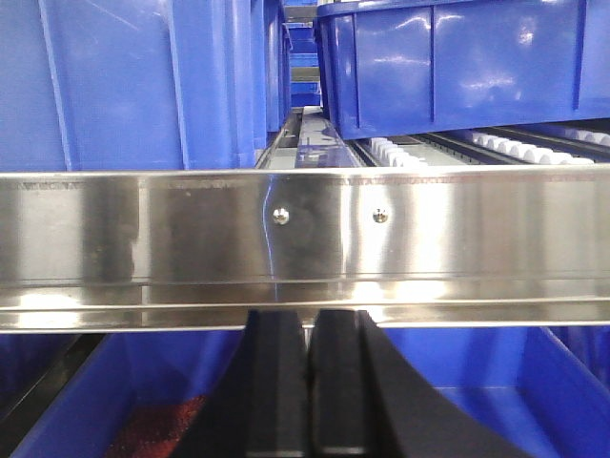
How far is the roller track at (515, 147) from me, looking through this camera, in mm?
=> 547 millimetres.
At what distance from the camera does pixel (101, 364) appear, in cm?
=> 79.5 centimetres.
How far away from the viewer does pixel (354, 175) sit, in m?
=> 0.263 metres.
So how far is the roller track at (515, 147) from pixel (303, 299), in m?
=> 0.379 metres.
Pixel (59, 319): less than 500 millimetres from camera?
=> Yep.
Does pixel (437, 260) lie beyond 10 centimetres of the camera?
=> Yep.
